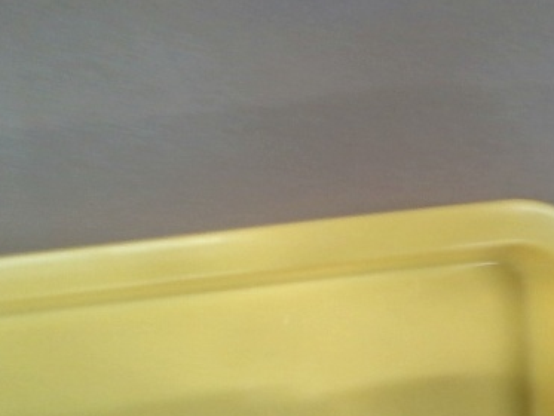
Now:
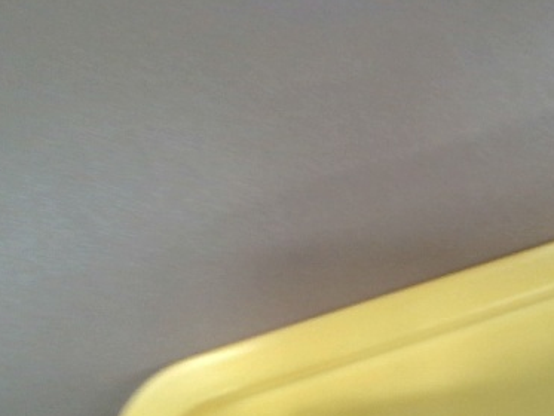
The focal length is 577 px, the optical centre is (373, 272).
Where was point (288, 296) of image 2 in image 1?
out of view
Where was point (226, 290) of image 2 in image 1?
out of view
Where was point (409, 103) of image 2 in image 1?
out of view
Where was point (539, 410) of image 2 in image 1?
[93, 409]
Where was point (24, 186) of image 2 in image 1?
out of view
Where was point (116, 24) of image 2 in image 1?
out of view
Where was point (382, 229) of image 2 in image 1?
out of view
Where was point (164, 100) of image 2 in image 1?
out of view
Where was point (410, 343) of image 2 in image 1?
out of view
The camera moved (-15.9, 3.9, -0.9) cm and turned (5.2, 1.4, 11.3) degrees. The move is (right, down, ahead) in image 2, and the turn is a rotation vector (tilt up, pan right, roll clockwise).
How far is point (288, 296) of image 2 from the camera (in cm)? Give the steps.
Match in image 1: out of view, so can't triangulate
Depth: about 20.3 cm
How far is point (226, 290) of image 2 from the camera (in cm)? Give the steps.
Match in image 1: out of view, so can't triangulate
Depth: about 20.1 cm
